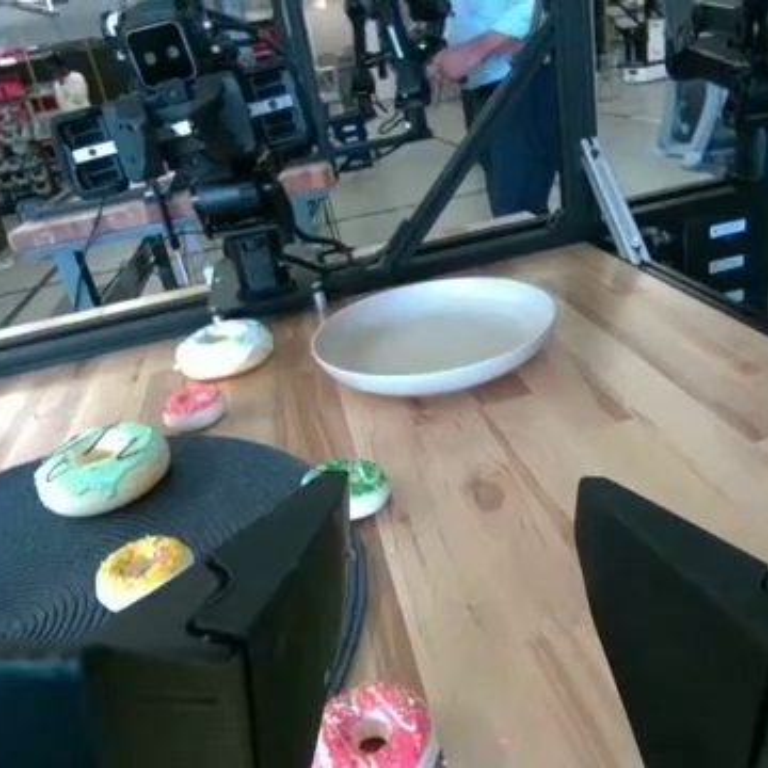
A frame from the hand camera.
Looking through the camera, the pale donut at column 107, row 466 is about 441 mm away.
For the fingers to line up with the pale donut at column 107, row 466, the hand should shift 208 mm to the left.
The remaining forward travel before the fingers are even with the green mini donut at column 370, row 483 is 265 mm.
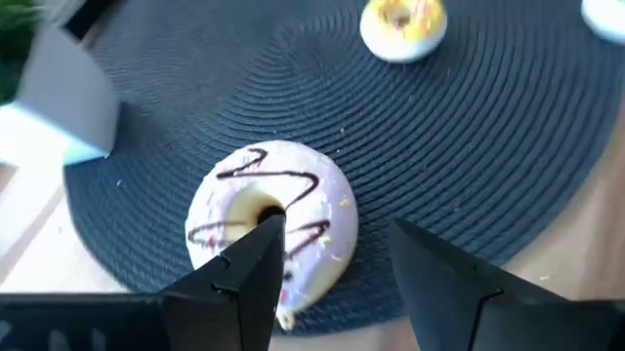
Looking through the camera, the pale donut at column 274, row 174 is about 146 mm away.
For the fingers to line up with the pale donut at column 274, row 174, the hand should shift 29 mm to the left.
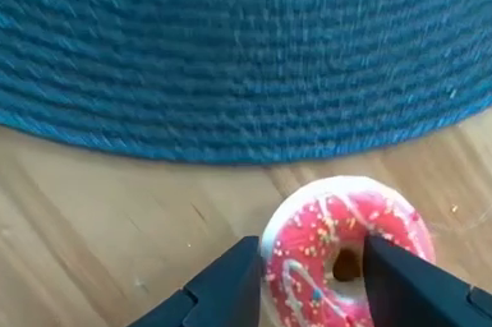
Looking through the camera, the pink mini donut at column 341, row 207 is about 104 mm away.
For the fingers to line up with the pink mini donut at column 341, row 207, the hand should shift 5 mm to the right.
